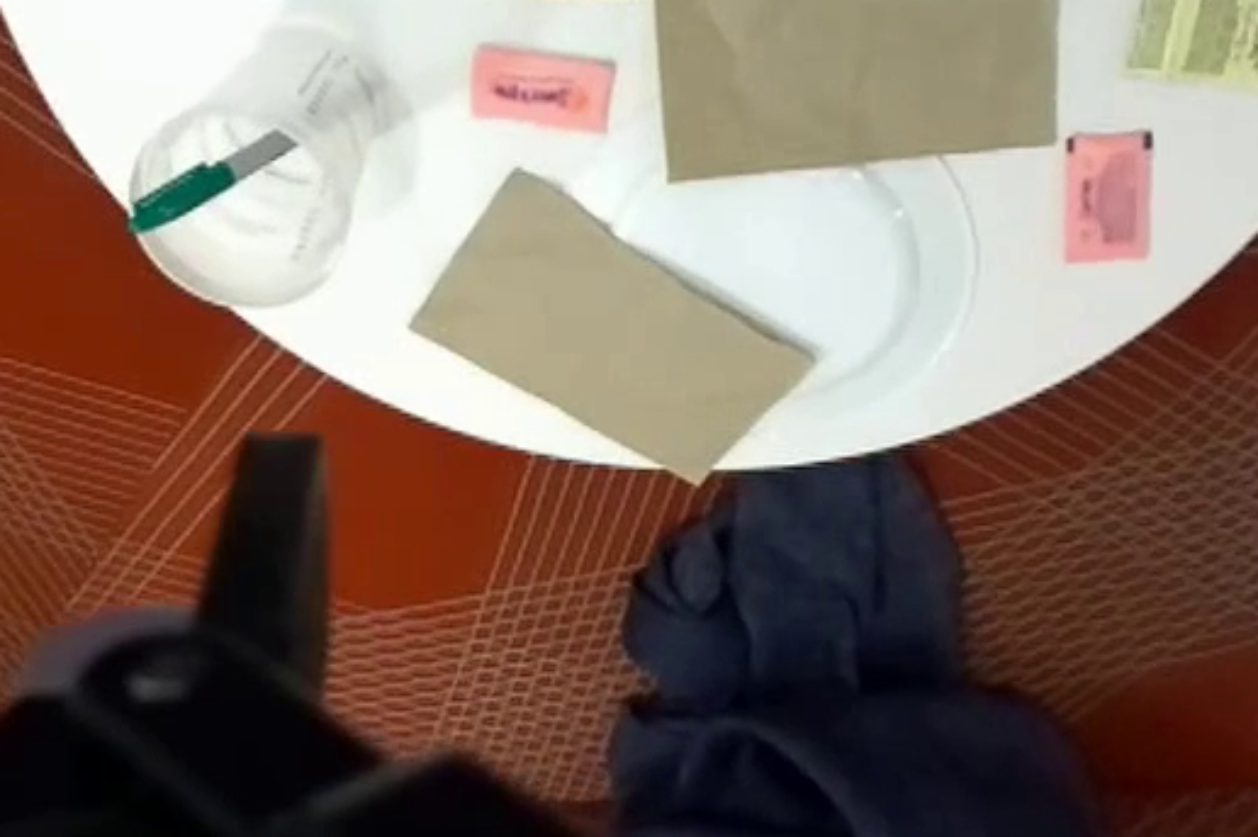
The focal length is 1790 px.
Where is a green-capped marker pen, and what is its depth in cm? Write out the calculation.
Location: (198, 181)
Edge pixels: (129, 224), (287, 137)
Size in pixels = √((287 − 129)² + (224 − 137)²) = 180 px
Actual size ≈ 7.8 cm
Depth = focal length × actual size ÷ size in pixels = 1790 × 7.8 ÷ 180 = 77.6 cm
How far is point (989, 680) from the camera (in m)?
1.36
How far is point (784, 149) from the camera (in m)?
0.80
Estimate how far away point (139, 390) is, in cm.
127.2
